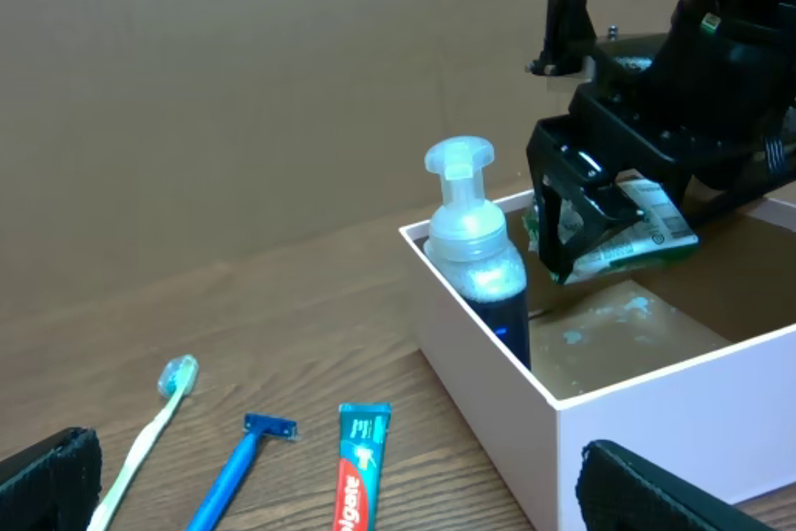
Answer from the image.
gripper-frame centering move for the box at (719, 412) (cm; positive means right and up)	+15.5, -6.5
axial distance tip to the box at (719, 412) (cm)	8.7
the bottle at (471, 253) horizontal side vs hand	right
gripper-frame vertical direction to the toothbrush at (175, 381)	down
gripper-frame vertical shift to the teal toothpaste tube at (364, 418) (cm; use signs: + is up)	-15.5
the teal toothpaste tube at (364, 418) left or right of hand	right
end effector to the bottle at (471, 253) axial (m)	0.178
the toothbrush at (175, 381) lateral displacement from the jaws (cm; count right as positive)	-13.2
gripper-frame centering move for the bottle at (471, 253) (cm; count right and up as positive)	+7.2, -3.3
